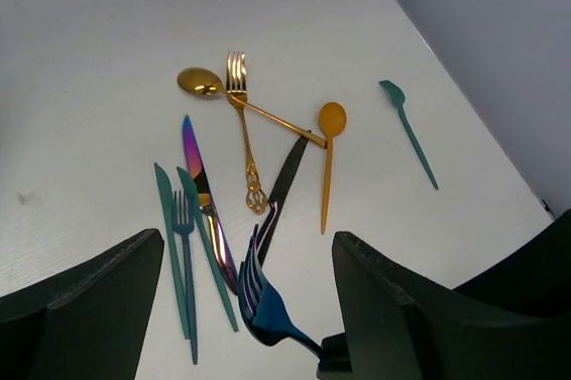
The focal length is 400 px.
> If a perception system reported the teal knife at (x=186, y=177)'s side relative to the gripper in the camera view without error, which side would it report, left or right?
left
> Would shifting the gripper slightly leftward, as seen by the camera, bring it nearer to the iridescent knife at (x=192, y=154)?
yes
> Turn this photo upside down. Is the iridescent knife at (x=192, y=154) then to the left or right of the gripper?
right
